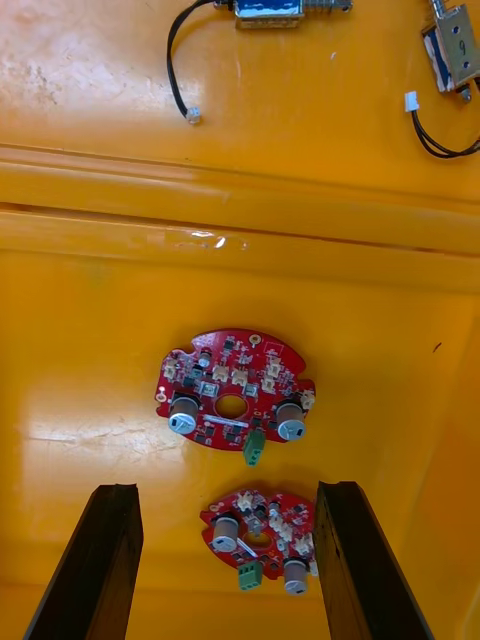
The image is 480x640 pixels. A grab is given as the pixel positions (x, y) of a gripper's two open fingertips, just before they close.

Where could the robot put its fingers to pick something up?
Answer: [[155, 344], [310, 348]]

